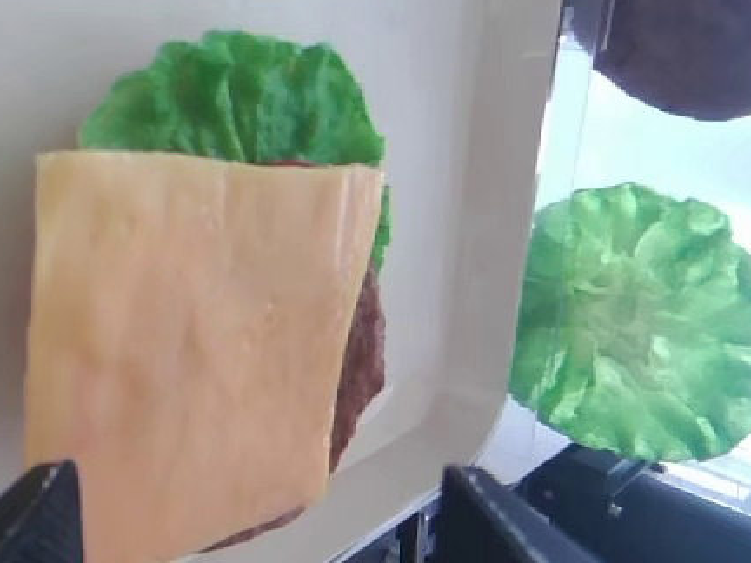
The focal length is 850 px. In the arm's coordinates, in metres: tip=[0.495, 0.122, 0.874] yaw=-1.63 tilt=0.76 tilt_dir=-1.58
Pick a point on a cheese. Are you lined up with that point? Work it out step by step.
Cheese: pixel (193, 308)
Going straight down, the gripper lands at: (82, 399)
Error right in the image ≈ 0.025 m
Error up in the image ≈ 0.012 m
Image right, in the arm's axes = (cos(yaw), sin(yaw)) = (cos(-1.63), sin(-1.63)) = (-0.059, -0.998)
Image up, in the arm's axes = (-sin(yaw), cos(yaw)) = (0.998, -0.059)
Move = error right × image right + error up × image up = 0.025 × (-0.059, -0.998) + 0.012 × (0.998, -0.059) = (0.011, -0.026) m
Target = tip + move = (0.495, 0.122) + (0.011, -0.026) = (0.506, 0.096) m
Length of the move = √(0.011² + (-0.026)²) = 0.028 m
Lined up (within 0.02 m)? 0.028 ≥ 0.02, so no
